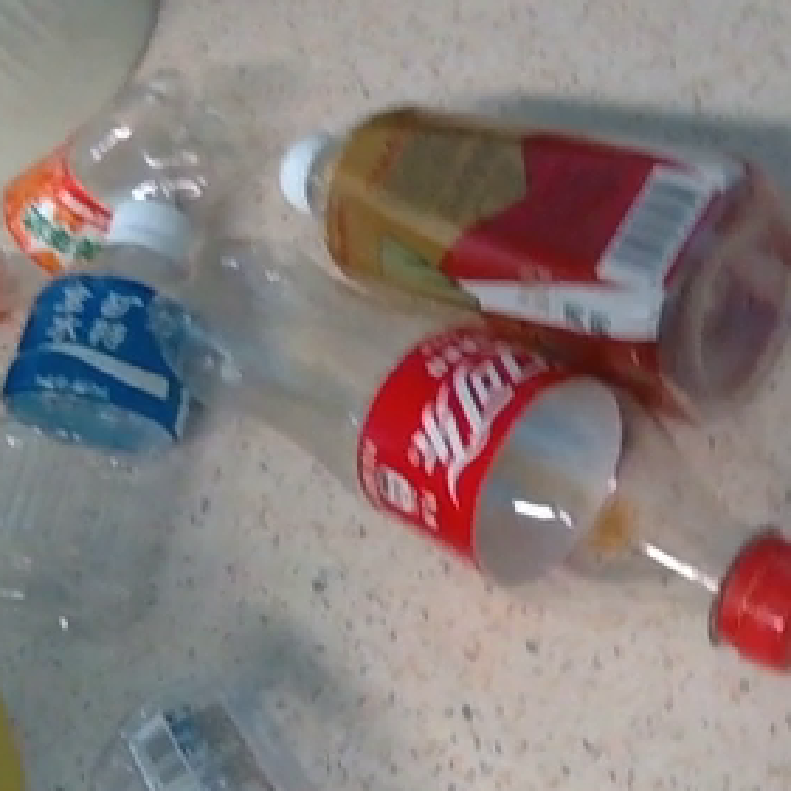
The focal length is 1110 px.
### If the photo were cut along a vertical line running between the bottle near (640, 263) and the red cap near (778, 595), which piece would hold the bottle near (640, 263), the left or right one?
Left.

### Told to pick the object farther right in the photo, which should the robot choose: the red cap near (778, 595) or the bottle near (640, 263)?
The red cap.

